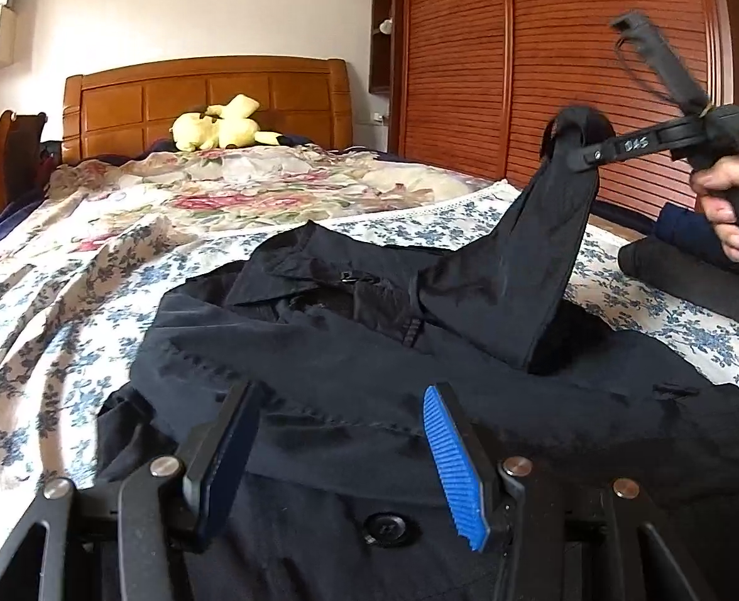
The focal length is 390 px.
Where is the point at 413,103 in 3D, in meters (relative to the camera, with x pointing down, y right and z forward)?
(-0.881, 0.210, 1.569)

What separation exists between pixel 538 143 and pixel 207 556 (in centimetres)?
121.7

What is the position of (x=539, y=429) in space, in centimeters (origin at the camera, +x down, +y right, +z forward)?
(9.0, 11.9, 24.1)

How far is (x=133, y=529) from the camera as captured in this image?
0.050 meters

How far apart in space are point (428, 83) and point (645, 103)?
990mm

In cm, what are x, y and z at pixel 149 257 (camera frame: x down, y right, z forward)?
(-6.6, -34.4, 53.2)

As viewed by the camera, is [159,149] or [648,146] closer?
[648,146]

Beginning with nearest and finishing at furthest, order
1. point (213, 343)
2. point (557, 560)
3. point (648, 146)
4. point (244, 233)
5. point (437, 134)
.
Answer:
point (557, 560) → point (648, 146) → point (213, 343) → point (244, 233) → point (437, 134)

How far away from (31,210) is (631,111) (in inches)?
66.37

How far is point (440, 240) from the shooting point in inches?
25.45

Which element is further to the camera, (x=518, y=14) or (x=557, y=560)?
(x=518, y=14)

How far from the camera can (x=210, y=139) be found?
143.8 cm

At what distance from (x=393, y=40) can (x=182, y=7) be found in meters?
1.074

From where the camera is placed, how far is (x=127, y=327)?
1.175 ft

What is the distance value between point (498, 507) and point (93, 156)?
1945mm

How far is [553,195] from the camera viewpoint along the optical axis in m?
0.315

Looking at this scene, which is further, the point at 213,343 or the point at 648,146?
the point at 213,343

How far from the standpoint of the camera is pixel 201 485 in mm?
67

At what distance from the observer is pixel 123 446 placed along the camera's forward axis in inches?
7.85

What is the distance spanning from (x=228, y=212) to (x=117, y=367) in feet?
1.896

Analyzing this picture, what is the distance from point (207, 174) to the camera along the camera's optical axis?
129.4 centimetres

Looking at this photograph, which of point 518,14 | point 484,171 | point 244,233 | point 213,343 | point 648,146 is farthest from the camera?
point 484,171

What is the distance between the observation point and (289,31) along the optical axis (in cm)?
163.6
